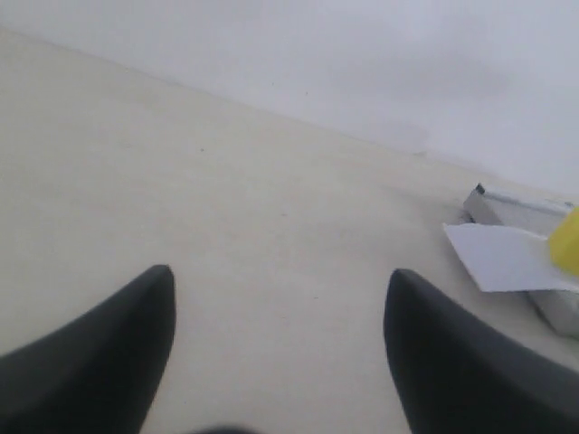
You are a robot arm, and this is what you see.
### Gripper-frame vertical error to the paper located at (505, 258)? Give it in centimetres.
It's 16.1 cm down.

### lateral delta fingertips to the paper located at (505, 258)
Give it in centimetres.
Just about 24.9 cm right.

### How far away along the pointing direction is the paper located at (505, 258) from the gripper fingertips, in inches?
I'd say 12.7 in.

